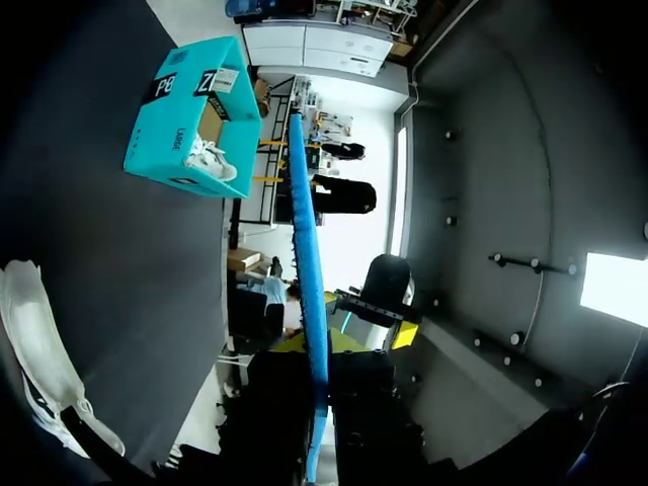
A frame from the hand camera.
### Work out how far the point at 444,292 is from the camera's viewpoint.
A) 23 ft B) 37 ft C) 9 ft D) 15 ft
C) 9 ft

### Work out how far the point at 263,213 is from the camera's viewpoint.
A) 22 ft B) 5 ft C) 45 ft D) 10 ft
D) 10 ft

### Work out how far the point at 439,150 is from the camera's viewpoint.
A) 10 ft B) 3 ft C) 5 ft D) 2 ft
A) 10 ft

